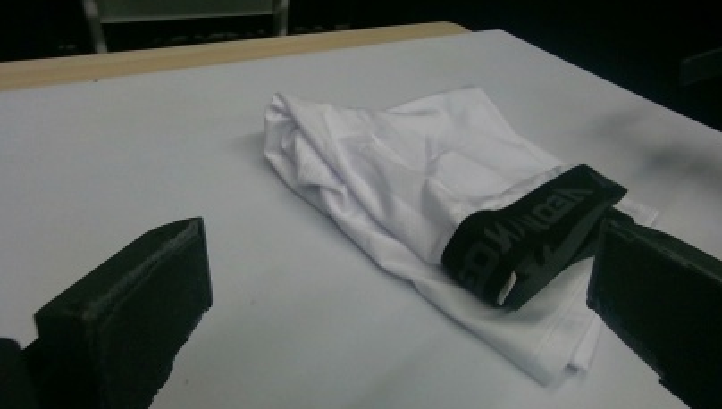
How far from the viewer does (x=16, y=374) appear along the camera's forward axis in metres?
0.05

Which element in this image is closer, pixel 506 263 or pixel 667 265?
pixel 667 265

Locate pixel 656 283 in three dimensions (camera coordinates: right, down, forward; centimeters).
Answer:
(5.5, 1.5, 7.0)

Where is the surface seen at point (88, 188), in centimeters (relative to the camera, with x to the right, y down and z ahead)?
(-16.3, -1.0, 23.1)

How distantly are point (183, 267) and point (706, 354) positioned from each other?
0.304ft

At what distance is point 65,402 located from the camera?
0.178ft

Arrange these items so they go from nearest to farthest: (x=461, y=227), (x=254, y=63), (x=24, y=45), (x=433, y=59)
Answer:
(x=461, y=227) < (x=254, y=63) < (x=433, y=59) < (x=24, y=45)

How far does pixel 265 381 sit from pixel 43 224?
0.491ft

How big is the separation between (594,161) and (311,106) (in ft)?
0.90

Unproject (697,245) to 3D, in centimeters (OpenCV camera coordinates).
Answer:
(26.1, 3.2, 29.6)

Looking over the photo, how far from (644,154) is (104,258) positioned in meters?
0.48

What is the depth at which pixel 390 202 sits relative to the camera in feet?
0.79

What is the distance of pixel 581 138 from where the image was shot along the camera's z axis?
0.40m

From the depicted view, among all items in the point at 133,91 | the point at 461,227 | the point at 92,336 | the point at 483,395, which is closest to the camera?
the point at 92,336

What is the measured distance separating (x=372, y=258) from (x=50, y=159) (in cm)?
21.0

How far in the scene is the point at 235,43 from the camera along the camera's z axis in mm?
473

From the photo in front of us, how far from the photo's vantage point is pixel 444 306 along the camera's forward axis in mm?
212

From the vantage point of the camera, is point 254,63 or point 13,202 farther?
point 254,63

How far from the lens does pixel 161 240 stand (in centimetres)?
7.3

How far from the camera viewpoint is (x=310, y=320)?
0.19m

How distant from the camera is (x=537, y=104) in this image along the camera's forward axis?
0.44 m

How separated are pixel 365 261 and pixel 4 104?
278 millimetres
